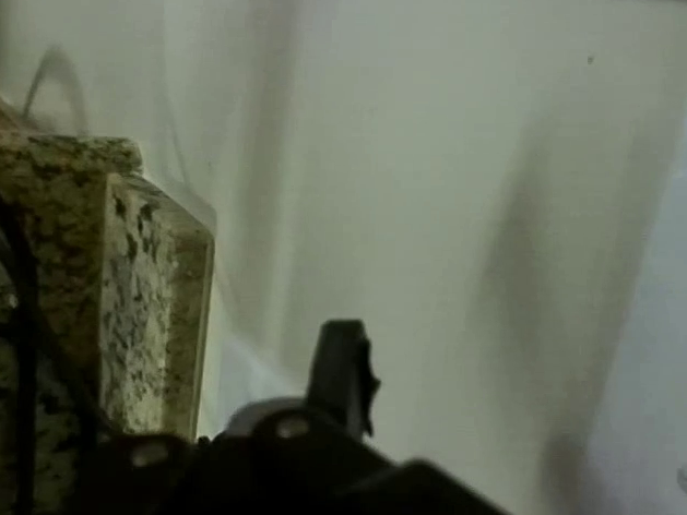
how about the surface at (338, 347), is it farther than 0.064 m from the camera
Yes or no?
Yes.
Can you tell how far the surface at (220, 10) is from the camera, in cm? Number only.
38.3
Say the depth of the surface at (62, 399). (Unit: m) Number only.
0.497
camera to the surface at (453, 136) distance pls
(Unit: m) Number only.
0.245
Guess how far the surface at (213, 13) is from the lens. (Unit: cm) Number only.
39.0
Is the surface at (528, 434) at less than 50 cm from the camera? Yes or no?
Yes.
